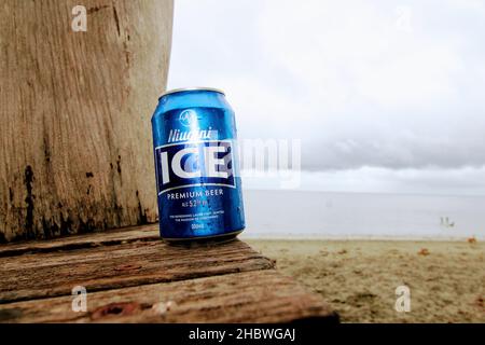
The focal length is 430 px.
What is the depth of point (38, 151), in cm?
38.6
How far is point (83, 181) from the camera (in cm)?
40.3
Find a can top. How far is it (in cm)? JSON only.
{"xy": [191, 88], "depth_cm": 35.9}
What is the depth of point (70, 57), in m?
0.403
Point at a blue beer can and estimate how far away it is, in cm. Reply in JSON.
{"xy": [197, 166], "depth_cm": 33.0}
